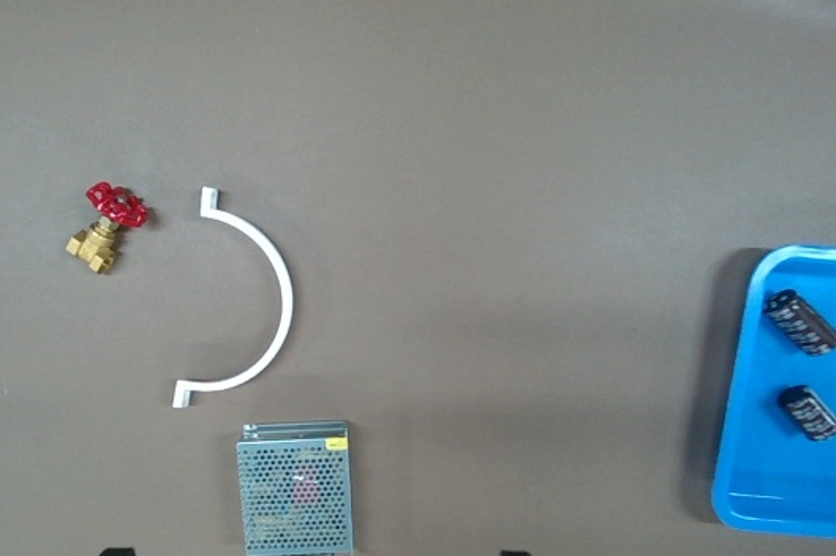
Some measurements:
Prompt: Along whichever side is longest, how long is the electrolytic capacitor at <787, 310> in millimetres? Leave out the unit.
Response: 65

Prompt: Using depth, how far is the white curved bracket at <209, 199> from the electrolytic capacitor at <787, 310> in millimetres? Leave out the unit.
Response: 515

Prompt: Find the distance between the white curved bracket and the camera. (Unit: millimetres) Leave out the unit.
Response: 528

